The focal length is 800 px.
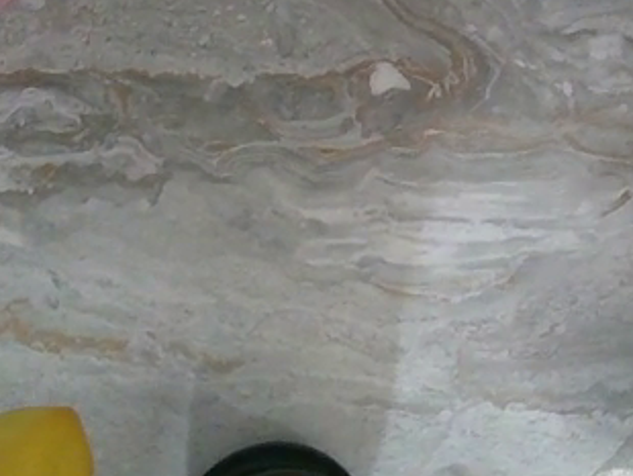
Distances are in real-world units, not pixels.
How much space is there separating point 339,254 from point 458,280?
0.212ft

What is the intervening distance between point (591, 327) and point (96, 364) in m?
0.25

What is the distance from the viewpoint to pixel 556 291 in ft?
1.42

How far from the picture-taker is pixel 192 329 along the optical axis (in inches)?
16.24

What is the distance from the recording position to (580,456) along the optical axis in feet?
1.41

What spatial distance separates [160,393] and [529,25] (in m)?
0.28

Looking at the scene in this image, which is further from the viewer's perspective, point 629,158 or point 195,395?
point 629,158

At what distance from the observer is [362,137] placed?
42.5 centimetres

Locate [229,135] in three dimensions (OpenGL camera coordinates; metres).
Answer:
(-0.043, 0.053, -0.419)

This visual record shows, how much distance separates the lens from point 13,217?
40.7 cm

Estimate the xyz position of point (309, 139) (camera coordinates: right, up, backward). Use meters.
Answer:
(-0.003, 0.051, -0.422)

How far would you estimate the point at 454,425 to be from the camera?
422 millimetres

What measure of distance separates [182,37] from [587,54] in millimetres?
225

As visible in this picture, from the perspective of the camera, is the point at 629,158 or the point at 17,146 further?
the point at 629,158

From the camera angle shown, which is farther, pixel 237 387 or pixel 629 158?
pixel 629 158

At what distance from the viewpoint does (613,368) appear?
1.419 ft

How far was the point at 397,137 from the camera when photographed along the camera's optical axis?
1.401ft

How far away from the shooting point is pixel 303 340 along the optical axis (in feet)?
1.37

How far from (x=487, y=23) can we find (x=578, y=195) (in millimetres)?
110

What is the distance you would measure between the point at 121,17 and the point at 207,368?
18.0 centimetres

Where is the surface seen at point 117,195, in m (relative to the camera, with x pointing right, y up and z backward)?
(-0.095, 0.022, -0.412)
